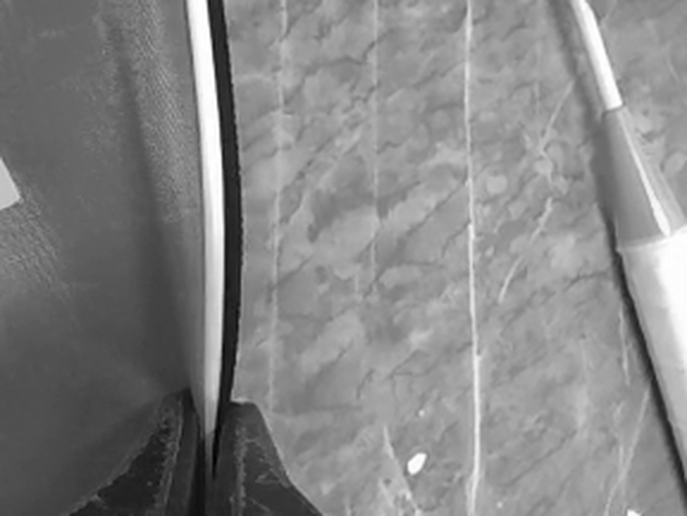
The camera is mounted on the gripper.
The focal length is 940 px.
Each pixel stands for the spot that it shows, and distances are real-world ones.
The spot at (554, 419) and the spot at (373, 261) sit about 92mm from each other.
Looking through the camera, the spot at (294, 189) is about 271mm away.
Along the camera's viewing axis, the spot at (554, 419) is 325mm out.
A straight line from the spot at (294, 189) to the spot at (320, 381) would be 55mm long.
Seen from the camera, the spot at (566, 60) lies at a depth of 352mm.
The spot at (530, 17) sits 343mm from the camera.
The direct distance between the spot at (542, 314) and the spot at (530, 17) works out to 105mm.
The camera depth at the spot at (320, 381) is 268mm.
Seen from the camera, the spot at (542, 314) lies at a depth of 328mm.
